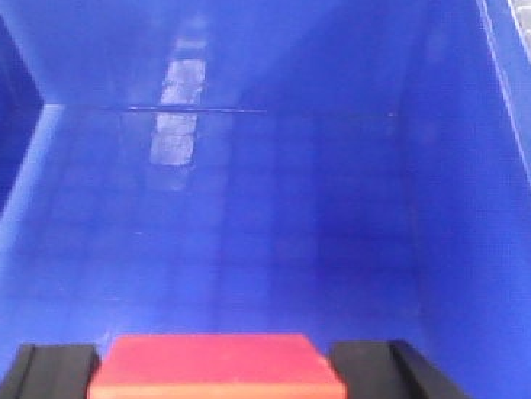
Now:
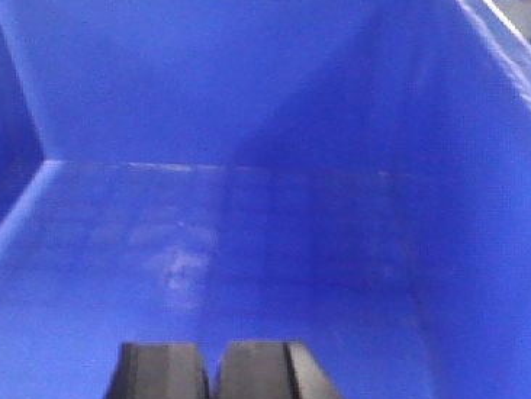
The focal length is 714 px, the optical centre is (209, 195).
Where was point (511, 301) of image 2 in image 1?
[511, 390]
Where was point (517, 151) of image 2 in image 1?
[529, 256]
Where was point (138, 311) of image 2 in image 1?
[153, 303]
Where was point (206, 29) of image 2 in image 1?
out of view
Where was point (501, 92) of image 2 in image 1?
[519, 172]
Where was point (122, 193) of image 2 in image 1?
[126, 149]
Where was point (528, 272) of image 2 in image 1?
[530, 385]
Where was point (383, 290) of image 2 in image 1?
[388, 271]
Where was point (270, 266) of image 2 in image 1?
[278, 242]
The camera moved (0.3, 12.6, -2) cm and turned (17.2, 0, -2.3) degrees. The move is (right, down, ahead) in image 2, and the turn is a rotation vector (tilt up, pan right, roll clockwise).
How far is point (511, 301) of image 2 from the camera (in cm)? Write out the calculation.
Same point in image 1: (511, 390)
Lens distortion: small
Corrected for the turn = (511, 390) rotated by (-17.2, 0, 2.3) degrees = (541, 664)
Shift in y = 664 - 301 = 363 px
Pixels from centre = 664 - 195 = 469 px
Depth = (focal length * move down - pixels from centre * move ahead) / shift = (714 * 12.6 - 469 * (-2)) / 363 = (8996.4 - (-938)) / 363 = 9934.4 / 363 = 27.4 cm
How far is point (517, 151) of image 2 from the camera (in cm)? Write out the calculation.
Same point in image 1: (529, 256)
Lens distortion: small
Corrected for the turn = (529, 256) rotated by (-17.2, 0, 2.3) degrees = (547, 499)
Shift in y = 499 - 151 = 348 px
Pixels from centre = 499 - 195 = 304 px
Depth = (focal length * move down - pixels from centre * move ahead) / shift = (714 * 12.6 - 304 * (-2)) / 348 = (8996.4 - (-608)) / 348 = 9604.4 / 348 = 27.6 cm
